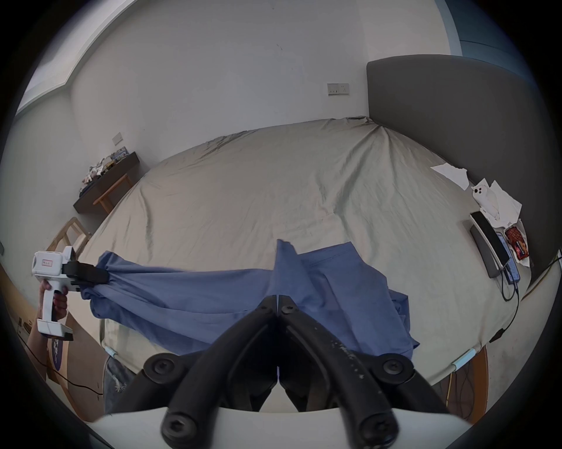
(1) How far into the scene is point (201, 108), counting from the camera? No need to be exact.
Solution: 104 cm
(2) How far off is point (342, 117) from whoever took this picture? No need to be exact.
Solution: 112 cm
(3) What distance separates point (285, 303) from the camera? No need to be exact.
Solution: 9 cm
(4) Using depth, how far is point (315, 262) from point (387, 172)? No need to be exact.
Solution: 41 cm
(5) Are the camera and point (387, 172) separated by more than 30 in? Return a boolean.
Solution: False
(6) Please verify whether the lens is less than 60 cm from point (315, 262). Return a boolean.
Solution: True
